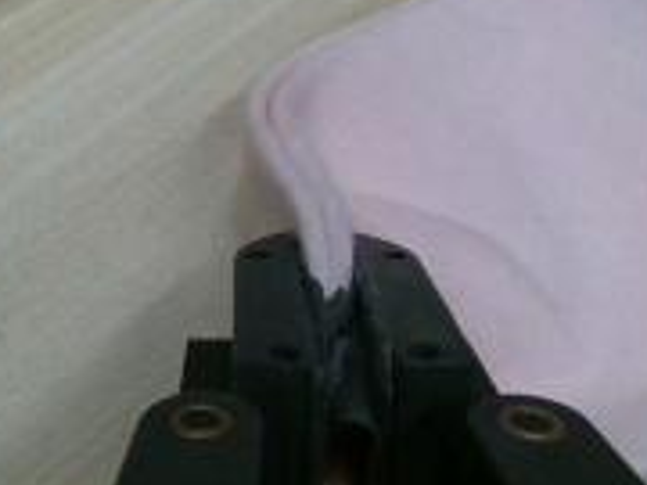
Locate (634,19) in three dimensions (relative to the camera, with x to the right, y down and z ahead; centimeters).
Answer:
(5.5, -4.0, 14.6)

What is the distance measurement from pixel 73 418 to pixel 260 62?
0.222ft

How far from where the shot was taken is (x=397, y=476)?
0.073m

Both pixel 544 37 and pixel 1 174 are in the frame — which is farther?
pixel 544 37

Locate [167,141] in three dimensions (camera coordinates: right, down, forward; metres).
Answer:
(-0.026, -0.016, 0.126)

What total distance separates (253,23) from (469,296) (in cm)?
6.4

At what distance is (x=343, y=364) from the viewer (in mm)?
83

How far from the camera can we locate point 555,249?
0.116 m

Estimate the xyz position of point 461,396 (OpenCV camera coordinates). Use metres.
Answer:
(0.012, 0.014, 0.072)

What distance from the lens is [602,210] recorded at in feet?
0.399

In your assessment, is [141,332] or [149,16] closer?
[141,332]

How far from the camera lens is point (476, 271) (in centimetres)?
11.0

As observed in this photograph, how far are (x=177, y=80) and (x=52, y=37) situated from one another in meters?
0.023

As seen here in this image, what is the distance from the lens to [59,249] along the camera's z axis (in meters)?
0.115

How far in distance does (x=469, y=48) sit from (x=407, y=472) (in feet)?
0.266

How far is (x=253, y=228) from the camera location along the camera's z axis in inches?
4.67

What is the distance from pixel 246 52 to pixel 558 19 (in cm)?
5.5

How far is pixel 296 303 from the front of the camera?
81mm

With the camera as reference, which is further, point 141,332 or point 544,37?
point 544,37

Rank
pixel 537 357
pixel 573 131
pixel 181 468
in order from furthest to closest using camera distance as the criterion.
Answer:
pixel 573 131 → pixel 537 357 → pixel 181 468

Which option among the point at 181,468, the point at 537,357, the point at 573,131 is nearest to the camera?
the point at 181,468

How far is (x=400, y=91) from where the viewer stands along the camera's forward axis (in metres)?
0.124

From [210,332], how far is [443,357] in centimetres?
5.1
